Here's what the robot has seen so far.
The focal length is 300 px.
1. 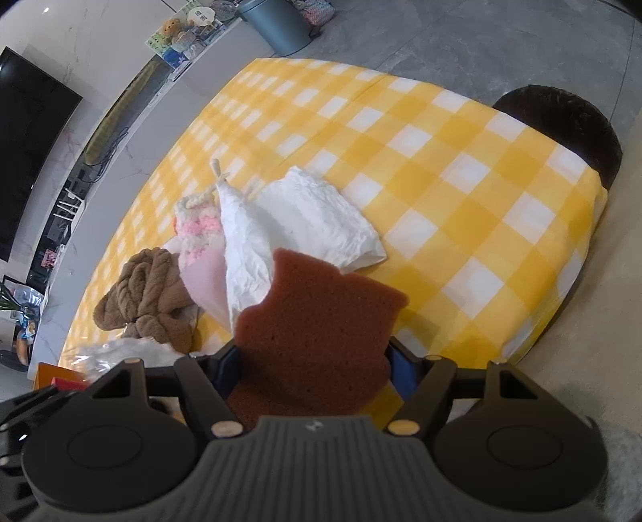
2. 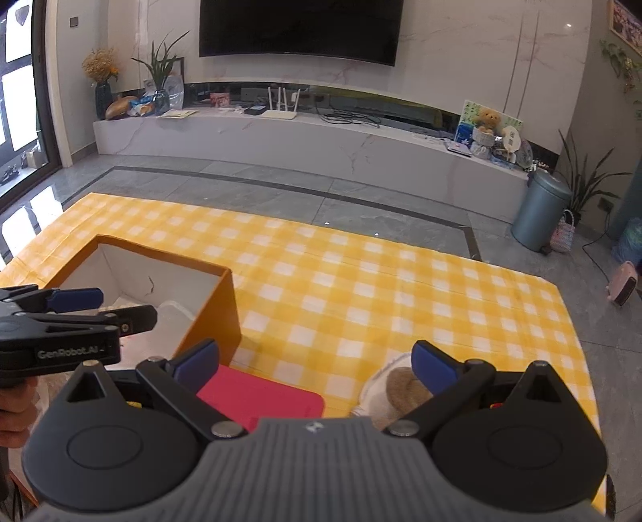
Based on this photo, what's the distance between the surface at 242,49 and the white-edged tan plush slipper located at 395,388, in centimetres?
around 190.1 centimeters
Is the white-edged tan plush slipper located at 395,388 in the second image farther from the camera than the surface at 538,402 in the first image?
yes
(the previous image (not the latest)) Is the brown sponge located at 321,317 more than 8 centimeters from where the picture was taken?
yes
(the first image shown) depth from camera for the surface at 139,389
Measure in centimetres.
around 6.5 centimeters
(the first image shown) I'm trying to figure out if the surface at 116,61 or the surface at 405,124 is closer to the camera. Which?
the surface at 405,124
